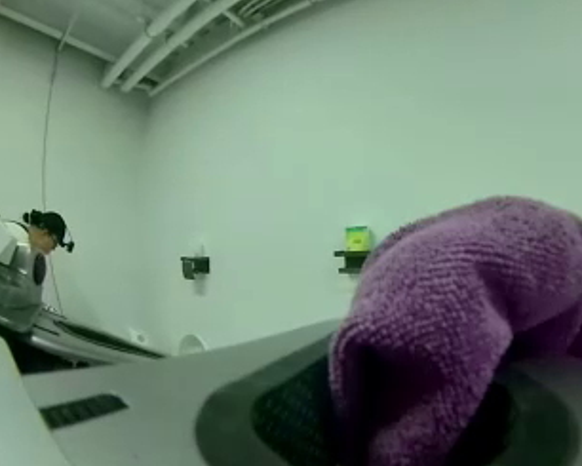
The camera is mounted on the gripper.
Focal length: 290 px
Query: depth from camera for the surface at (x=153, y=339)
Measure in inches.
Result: 96.6 in
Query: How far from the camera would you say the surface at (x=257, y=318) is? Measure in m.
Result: 1.611 m
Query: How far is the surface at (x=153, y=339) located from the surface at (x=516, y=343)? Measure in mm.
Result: 2818 mm
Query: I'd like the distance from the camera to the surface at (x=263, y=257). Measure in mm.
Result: 1580 mm
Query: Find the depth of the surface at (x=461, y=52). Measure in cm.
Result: 89.1 cm
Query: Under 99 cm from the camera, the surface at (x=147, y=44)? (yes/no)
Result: No
